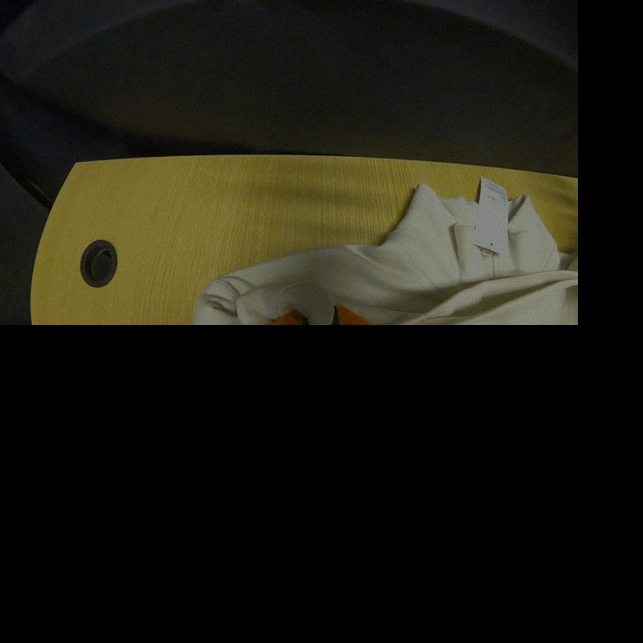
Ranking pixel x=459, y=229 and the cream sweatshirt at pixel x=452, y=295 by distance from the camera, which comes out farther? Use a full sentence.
Between the cream sweatshirt at pixel x=452, y=295 and pixel x=459, y=229, the one that lies farther from the camera is pixel x=459, y=229.
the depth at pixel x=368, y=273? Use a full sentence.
The scene depth at pixel x=368, y=273 is 15.6 centimeters.
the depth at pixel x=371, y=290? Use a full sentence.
The distance from the camera to pixel x=371, y=290 comes out to 15.1 centimeters.
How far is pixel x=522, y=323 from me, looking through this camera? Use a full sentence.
From the look of it, pixel x=522, y=323 is 10.0 centimeters from the camera.
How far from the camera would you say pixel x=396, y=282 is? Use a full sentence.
The depth of pixel x=396, y=282 is 15.6 centimeters.
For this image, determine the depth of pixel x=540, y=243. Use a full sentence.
From the lens, pixel x=540, y=243 is about 16.9 centimeters away.
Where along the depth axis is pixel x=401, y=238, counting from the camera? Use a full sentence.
The camera is separated from pixel x=401, y=238 by 17.4 centimeters.
